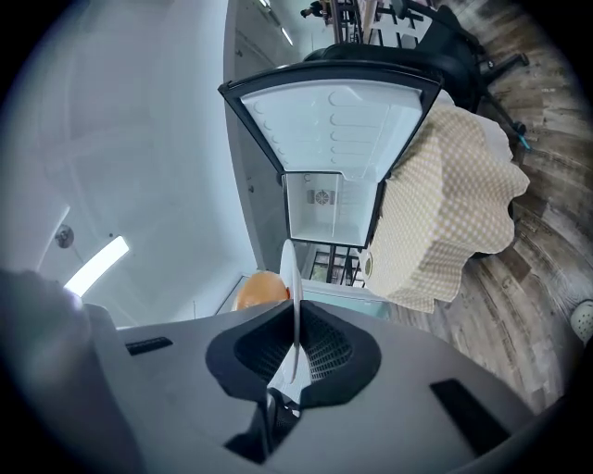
Distance from the food @ (x=259, y=289) to point (x=237, y=245)?
I'd say 232 cm.
Give the depth of the food @ (x=259, y=289) relative to the camera.
Depth: 13 cm.
What's the depth to point (x=209, y=199)?
The depth is 188 cm.
Relative to the camera, is point (x=237, y=245) nearer than point (x=231, y=330)?
No.
how far away is point (x=204, y=280) from the camera in this shot
Roughly 209 cm.
Quick check: how far is point (x=233, y=290) from point (x=231, y=330)?
234 cm or so.
Compute the norm of the vector from point (x=281, y=118) to point (x=204, y=280).
roughly 263 cm
Work out how far point (x=233, y=290) is from the camera's viewpoint.
That's 201 cm.
